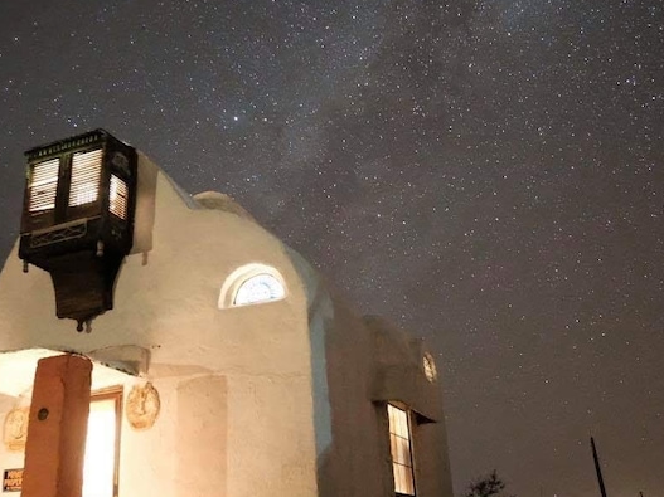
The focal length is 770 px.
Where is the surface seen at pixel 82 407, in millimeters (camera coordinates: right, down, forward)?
(-3967, 2530, 12178)

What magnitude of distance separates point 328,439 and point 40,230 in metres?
6.60

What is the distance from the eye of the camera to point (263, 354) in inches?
501

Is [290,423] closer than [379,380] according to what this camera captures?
Yes

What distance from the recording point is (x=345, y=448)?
1312cm

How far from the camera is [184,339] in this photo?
43.9 feet

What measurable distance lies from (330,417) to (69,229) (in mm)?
5871

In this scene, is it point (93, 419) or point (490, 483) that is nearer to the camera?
point (93, 419)

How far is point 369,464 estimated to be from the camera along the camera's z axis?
14095 millimetres

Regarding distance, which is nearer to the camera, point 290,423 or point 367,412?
point 290,423

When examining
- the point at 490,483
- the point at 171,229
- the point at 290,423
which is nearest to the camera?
the point at 290,423

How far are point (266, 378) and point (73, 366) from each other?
307 cm

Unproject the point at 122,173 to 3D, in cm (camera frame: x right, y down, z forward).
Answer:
(-409, -144, 1476)

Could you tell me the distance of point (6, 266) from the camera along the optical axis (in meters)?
15.4

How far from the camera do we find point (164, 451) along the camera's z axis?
42.4ft

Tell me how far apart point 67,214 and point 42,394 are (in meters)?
3.74

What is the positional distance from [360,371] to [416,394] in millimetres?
1637

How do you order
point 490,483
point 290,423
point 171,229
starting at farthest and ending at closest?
point 490,483 > point 171,229 > point 290,423

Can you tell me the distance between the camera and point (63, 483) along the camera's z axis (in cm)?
1169

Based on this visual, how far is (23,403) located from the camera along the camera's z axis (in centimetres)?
1432

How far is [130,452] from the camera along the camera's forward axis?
1317 cm

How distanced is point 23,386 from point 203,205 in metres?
5.06

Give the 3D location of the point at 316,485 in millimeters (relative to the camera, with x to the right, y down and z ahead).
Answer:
(-255, 3588, 11833)
